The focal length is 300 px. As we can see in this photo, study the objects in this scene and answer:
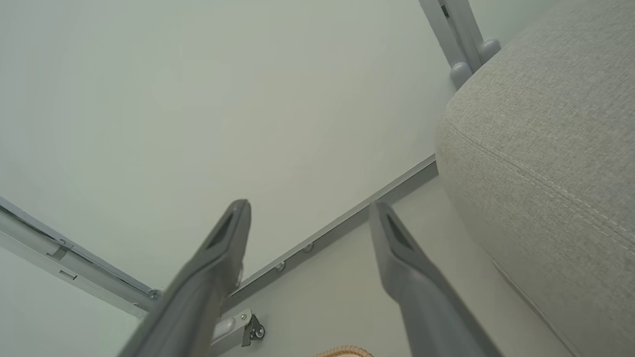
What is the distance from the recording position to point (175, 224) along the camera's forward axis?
2.412ft

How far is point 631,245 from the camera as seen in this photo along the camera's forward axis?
0.18 m

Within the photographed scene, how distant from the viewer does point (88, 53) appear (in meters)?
0.52

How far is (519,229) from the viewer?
0.27 meters

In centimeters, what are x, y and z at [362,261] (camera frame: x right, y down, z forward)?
(11.3, 20.7, 74.5)

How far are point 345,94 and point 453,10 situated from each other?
0.845ft

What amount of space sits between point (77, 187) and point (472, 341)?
0.82m

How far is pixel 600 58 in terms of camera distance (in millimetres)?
254

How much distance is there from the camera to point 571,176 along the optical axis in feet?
0.75

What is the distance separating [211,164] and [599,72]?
0.64 meters

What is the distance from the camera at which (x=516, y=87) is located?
308 mm

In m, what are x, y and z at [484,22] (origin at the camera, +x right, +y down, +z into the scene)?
(0.332, -0.310, 0.609)

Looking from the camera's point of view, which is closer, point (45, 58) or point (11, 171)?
point (45, 58)

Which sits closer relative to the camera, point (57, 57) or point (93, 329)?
point (57, 57)

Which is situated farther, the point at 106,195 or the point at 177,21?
the point at 106,195

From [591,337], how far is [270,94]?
579 millimetres

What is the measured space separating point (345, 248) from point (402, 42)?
515 mm

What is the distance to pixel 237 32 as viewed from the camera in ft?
1.81

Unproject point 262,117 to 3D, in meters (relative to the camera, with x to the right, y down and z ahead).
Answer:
(-0.117, -0.131, 0.638)

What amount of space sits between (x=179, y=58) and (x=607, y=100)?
0.61m

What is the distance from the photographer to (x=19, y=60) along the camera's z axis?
499mm

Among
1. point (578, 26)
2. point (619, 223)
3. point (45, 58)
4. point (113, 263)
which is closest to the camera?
point (619, 223)

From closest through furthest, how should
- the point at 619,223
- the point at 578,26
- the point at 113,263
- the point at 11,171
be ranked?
the point at 619,223
the point at 578,26
the point at 11,171
the point at 113,263
